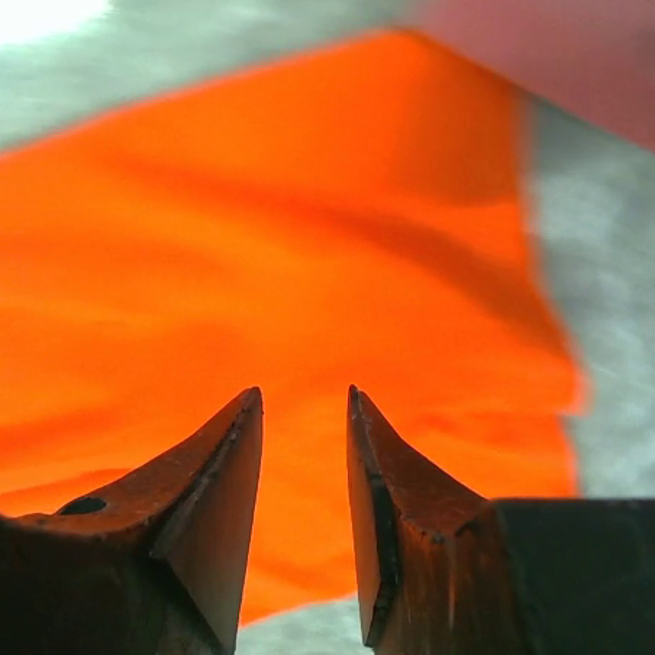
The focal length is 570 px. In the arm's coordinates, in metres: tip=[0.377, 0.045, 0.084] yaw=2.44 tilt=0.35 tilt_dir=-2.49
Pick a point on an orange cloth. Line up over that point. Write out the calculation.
Orange cloth: at (300, 226)
Going straight down, the gripper lands at: (295, 283)
Gap right in the picture ≈ 0.003 m
Gap up in the picture ≈ 0.022 m
Picture right, in the arm's axes = (cos(yaw), sin(yaw)) = (cos(2.44), sin(2.44)) = (-0.764, 0.645)
Picture up, in the arm's axes = (-sin(yaw), cos(yaw)) = (-0.645, -0.764)
Move = gap right × picture right + gap up × picture up = 0.003 × (-0.764, 0.645) + 0.022 × (-0.645, -0.764) = (-0.016, -0.015) m
Goal = tip + move = (0.377, 0.045) + (-0.016, -0.015) = (0.361, 0.030) m
Distance to move = √((-0.016)² + (-0.015)²) = 0.022 m
Lined up before moving (within 0.02 m)? 0.022 ≥ 0.02, so no
